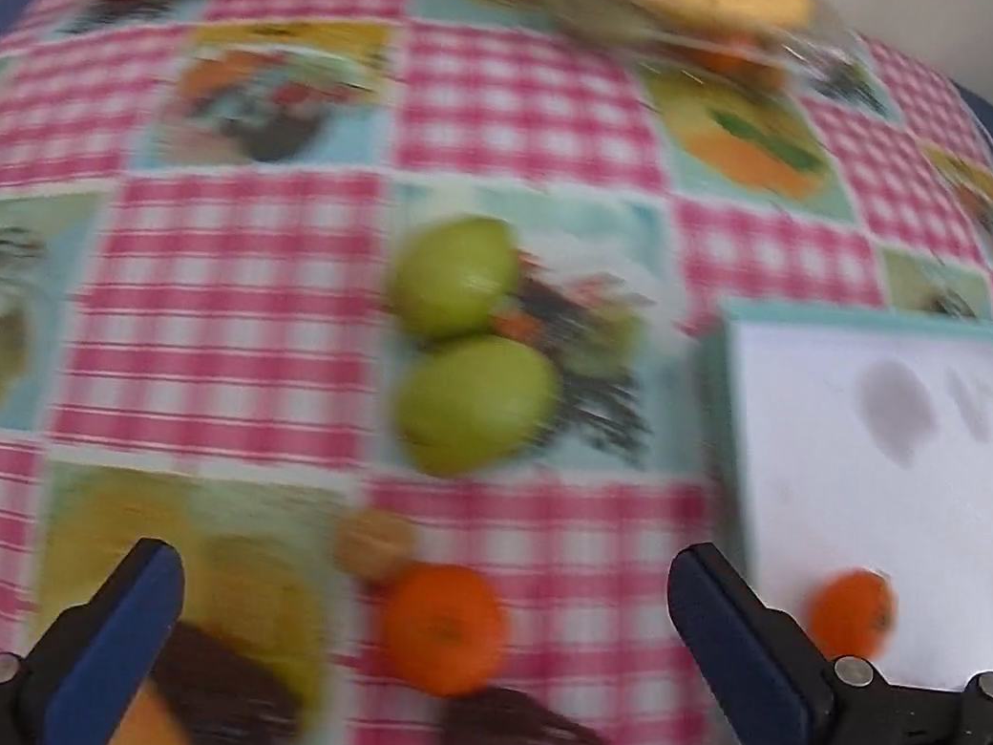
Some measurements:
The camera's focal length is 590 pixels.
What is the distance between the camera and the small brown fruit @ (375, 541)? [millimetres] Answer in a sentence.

Along the camera's viewing axis, the small brown fruit @ (375, 541) is 162 millimetres out.

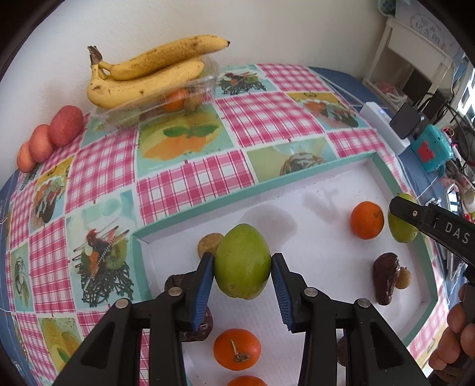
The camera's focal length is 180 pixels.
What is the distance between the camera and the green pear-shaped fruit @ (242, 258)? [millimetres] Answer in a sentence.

Along the camera's viewing axis, the green pear-shaped fruit @ (242, 258) is 104 millimetres out.

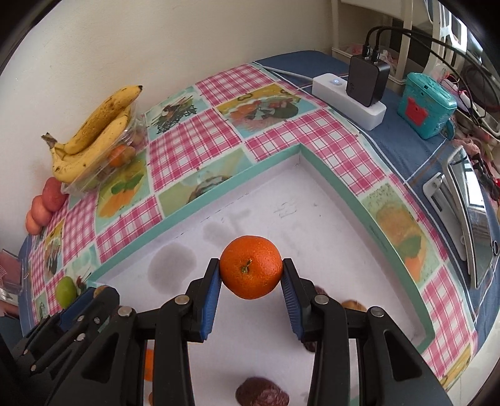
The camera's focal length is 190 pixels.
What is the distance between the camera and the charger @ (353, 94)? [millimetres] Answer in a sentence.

Along the camera's viewing axis, the charger @ (353, 94) is 189 millimetres out.

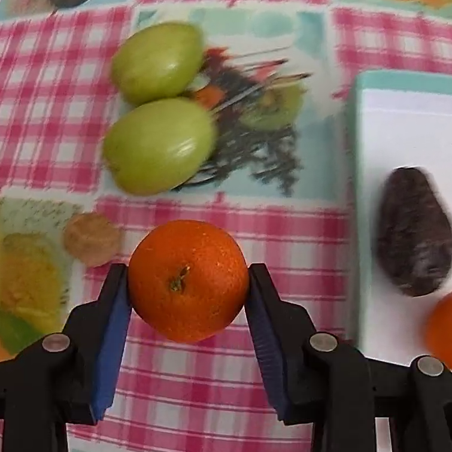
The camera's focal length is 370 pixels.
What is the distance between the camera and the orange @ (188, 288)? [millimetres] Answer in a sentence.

Along the camera's viewing axis, the orange @ (188, 288) is 97 millimetres out.

